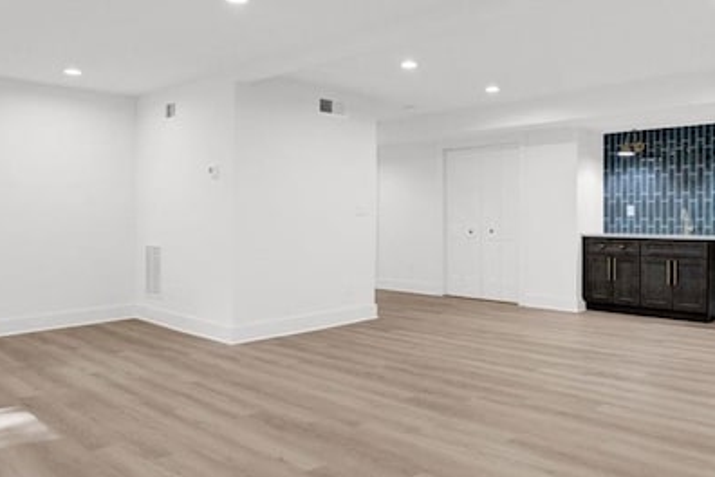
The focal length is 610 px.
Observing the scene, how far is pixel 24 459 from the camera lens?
10.0 feet

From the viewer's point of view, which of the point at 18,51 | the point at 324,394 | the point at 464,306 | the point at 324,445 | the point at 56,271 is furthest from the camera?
the point at 464,306

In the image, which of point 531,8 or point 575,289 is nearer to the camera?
point 531,8

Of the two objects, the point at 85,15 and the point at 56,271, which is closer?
the point at 85,15

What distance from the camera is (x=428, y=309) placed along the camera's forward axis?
7644 millimetres

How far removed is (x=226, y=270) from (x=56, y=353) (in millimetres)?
1543

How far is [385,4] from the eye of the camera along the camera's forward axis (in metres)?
3.95

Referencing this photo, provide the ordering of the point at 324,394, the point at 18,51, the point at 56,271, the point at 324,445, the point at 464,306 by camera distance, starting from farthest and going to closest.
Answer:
the point at 464,306, the point at 56,271, the point at 18,51, the point at 324,394, the point at 324,445

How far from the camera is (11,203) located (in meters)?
6.42

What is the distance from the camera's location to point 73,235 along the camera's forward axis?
6.82 metres

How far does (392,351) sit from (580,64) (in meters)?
3.06

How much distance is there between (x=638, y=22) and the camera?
4.19 metres

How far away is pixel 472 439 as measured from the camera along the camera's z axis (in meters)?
3.10

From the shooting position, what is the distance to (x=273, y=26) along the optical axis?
4.47 metres

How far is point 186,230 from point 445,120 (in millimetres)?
3595

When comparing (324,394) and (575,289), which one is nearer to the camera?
(324,394)

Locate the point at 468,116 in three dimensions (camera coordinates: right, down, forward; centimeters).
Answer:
(143, -155, 767)

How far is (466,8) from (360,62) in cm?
175

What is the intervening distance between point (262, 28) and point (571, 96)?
3742 millimetres

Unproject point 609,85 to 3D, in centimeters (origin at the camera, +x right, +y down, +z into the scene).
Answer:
(266, -161, 621)

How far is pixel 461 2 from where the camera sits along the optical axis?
3.83m

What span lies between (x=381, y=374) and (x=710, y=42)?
11.9 feet

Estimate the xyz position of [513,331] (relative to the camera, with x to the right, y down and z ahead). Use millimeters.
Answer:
(1599, 947, 6077)
